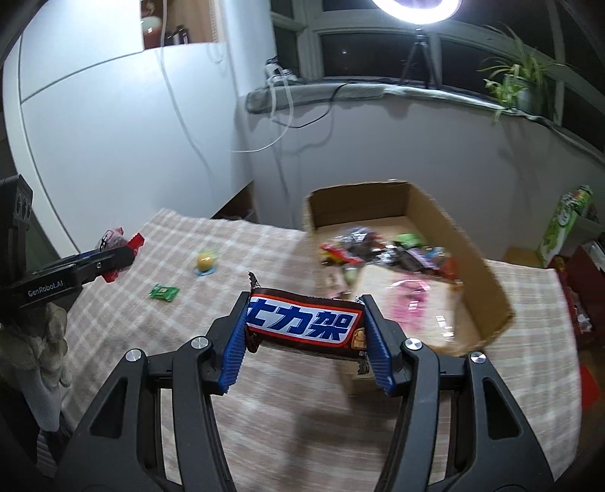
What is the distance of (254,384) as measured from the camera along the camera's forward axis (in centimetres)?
18.4

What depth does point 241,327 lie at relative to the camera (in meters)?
0.091

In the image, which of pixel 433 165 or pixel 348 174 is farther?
pixel 348 174

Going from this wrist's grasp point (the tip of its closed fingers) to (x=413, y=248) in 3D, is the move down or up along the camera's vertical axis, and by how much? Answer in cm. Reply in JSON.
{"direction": "up", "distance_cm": 2.5}

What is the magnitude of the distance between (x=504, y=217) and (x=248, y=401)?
793mm

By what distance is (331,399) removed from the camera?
168 mm

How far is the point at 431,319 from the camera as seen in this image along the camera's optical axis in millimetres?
173

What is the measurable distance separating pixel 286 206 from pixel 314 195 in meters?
0.534

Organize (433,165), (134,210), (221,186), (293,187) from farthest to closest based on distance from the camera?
(293,187)
(221,186)
(433,165)
(134,210)

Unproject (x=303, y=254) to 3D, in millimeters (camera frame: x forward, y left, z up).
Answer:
(315, 1, -21)

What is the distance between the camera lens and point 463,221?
1.975ft

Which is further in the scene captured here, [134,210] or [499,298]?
[134,210]

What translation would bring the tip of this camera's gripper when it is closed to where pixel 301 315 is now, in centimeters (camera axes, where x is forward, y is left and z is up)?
(-3.0, 0.2, 0.3)

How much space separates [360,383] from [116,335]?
1.011 feet

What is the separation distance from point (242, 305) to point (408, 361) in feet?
0.237

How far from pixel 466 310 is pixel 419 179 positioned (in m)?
0.483

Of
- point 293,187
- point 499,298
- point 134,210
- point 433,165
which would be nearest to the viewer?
point 499,298

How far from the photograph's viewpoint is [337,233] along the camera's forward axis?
0.333 metres

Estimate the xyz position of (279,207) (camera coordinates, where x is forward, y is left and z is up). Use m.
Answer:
(0.858, 0.092, 0.118)

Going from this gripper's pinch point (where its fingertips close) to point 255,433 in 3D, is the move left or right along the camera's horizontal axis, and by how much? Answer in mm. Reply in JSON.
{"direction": "left", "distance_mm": 43}

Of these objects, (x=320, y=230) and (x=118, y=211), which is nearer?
(x=320, y=230)

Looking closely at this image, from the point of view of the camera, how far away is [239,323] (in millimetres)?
89

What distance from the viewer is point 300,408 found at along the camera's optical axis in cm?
16.4

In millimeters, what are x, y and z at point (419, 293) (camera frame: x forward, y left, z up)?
(196, -109, -51)

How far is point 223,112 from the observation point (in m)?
0.600

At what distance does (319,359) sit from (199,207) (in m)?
0.548

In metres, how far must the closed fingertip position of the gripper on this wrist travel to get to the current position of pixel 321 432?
0.125
